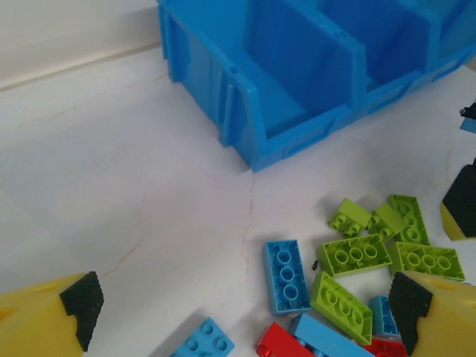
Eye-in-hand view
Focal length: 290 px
If this photo were printed on clear film and viewed from the back, would the light blue lego at x=384, y=323 be on the right or left of the blue brick at x=288, y=293? Left.
If a vertical crop line were drawn between the blue brick at x=288, y=293 and the light blue lego at x=384, y=323, which side, right or left, should you keep to retain the blue brick at x=288, y=293? Left.
